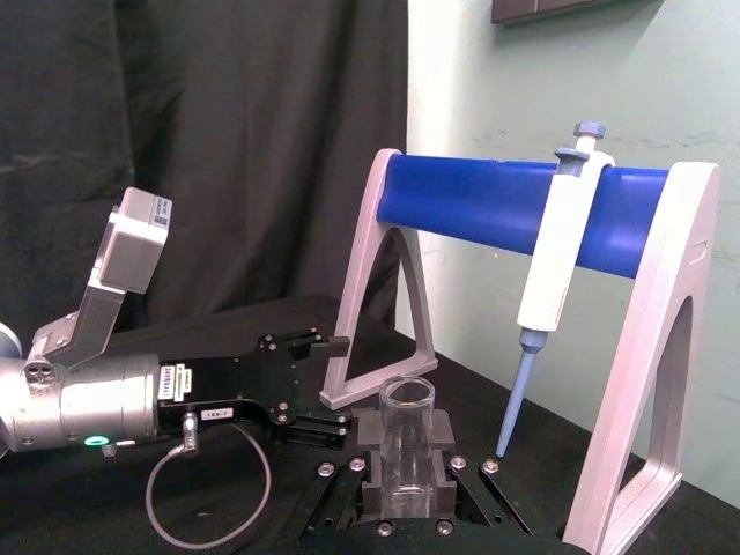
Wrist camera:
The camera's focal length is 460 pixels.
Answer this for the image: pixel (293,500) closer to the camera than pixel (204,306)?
Yes
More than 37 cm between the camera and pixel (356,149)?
Yes
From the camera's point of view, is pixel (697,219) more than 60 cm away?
No
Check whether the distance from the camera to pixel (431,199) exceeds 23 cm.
Yes
